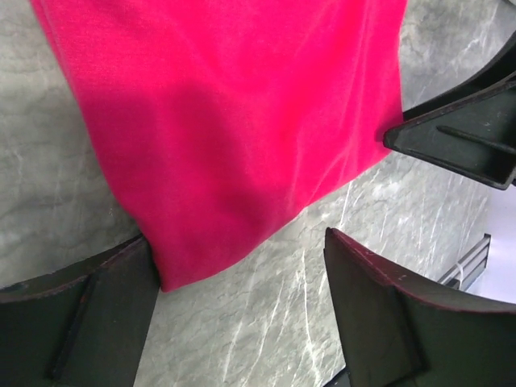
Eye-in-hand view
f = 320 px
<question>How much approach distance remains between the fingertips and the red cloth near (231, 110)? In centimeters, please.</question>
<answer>4.1 cm</answer>
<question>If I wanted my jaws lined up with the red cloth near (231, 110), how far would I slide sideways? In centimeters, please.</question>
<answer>left by 0.6 cm</answer>
